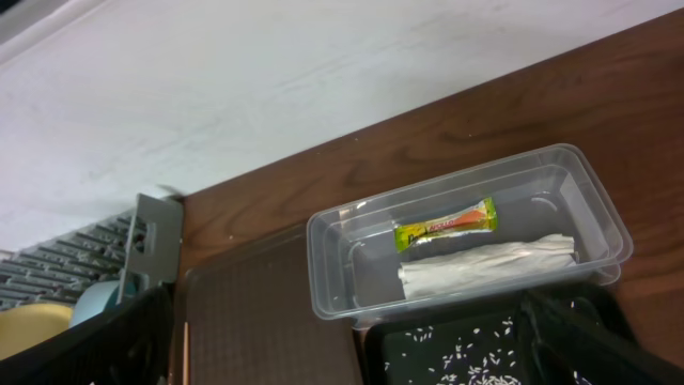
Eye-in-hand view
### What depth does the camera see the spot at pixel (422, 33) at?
46.4 cm

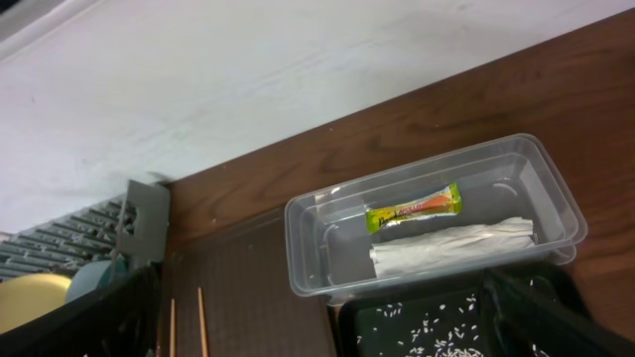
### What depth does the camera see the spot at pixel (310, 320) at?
46.9 cm

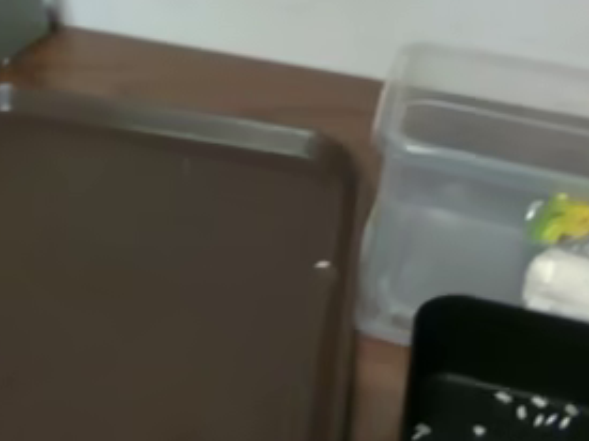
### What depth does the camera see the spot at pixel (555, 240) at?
39.0 cm

